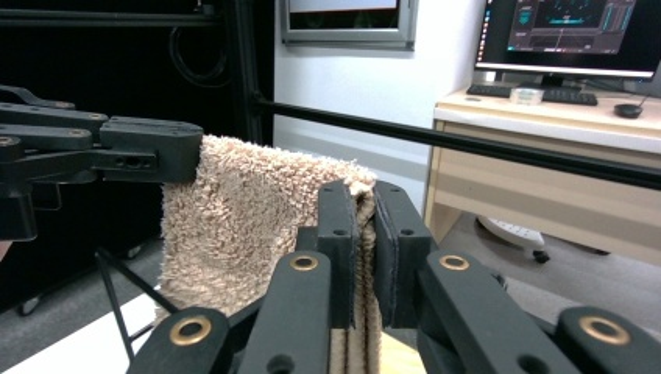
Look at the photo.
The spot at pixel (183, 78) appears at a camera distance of 53 inches.
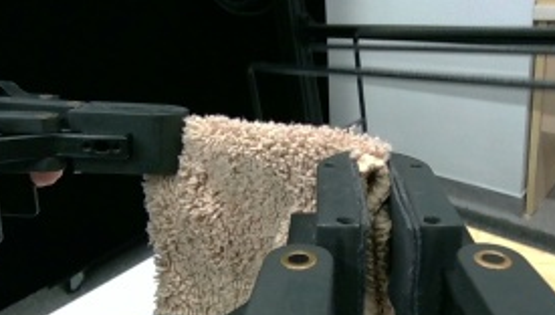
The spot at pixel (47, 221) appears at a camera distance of 60 inches.
